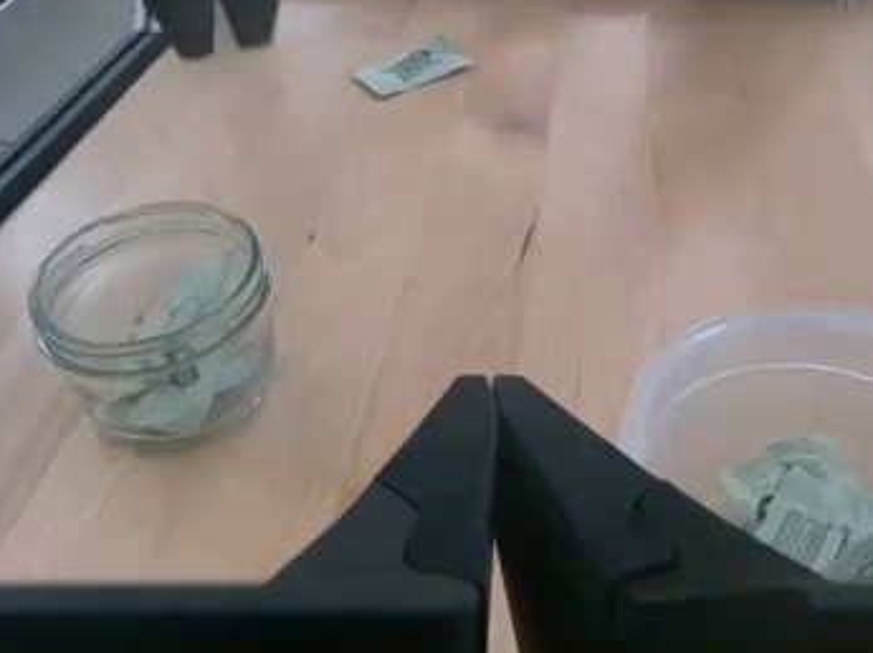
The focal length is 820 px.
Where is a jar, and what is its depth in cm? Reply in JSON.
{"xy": [150, 289], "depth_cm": 27.2}
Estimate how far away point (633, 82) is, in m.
0.425
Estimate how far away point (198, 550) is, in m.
0.230
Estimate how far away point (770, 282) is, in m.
0.303
